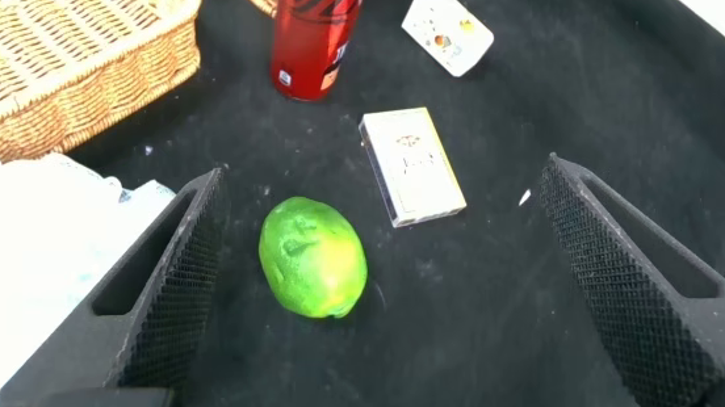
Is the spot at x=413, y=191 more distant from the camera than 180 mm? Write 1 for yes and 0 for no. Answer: 1
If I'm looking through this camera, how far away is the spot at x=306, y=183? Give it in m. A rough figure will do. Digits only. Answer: 0.33
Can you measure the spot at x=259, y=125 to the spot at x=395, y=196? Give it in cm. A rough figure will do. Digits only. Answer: 12
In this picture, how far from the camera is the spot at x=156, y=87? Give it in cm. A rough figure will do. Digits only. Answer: 32
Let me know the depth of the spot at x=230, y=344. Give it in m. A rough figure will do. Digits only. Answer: 0.27
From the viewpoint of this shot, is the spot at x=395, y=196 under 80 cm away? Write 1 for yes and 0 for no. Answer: 1
